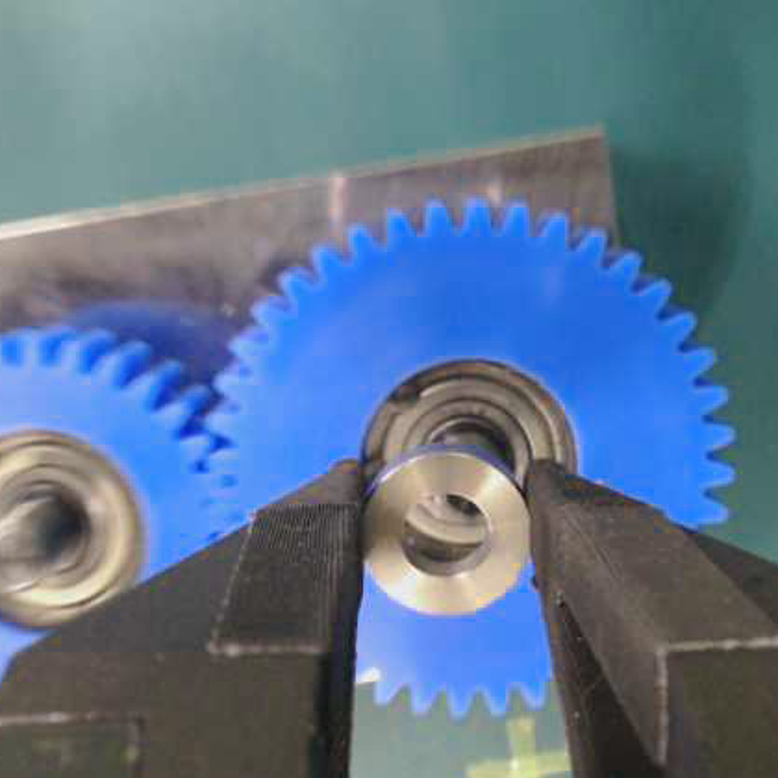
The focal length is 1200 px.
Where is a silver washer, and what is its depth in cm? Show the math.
Position in the image: (443, 528)
Endpoints: (448, 449), (448, 615)
Apparent span = 615 - 449 = 166 px
Actual span ≈ 2.3 cm
Distance = focal length * actual span / apparent span = 1200 * 2.3 / 166 = 16.6 cm
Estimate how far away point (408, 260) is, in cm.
18.3
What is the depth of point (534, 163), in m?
0.218
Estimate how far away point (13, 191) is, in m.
0.245
